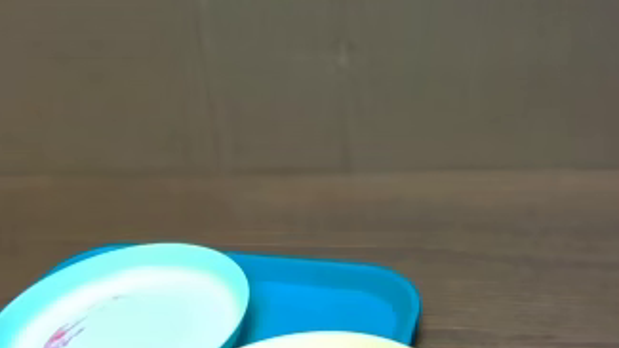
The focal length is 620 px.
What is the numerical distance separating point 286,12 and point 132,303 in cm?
33.0

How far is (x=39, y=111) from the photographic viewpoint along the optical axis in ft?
2.483

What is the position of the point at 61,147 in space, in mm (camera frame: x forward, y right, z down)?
(769, -316, -34)

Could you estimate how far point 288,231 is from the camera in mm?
561

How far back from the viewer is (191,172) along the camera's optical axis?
72.8 cm

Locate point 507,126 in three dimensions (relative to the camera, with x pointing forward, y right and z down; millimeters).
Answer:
(617, 191, -46)

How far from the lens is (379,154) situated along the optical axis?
0.662 meters

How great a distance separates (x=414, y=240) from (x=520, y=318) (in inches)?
4.97

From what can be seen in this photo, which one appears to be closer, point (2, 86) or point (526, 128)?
point (526, 128)

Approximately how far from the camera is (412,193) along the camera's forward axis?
60.7 cm

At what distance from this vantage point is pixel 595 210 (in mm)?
534

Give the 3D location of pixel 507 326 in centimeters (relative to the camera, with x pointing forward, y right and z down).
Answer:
(40.6, 12.8, 9.9)

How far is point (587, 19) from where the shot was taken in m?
0.564

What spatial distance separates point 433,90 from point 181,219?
28.0 cm

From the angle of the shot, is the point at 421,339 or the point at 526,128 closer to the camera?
the point at 421,339

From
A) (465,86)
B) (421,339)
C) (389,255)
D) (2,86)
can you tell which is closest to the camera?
(421,339)

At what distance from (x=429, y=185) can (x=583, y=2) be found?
0.685ft

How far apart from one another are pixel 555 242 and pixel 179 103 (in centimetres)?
41.9

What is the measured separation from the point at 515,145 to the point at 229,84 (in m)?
0.302

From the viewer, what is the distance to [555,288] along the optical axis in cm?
43.9

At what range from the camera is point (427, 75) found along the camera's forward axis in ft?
2.025

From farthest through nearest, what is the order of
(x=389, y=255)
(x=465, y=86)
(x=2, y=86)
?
(x=2, y=86) → (x=465, y=86) → (x=389, y=255)

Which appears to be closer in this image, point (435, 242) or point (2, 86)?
point (435, 242)
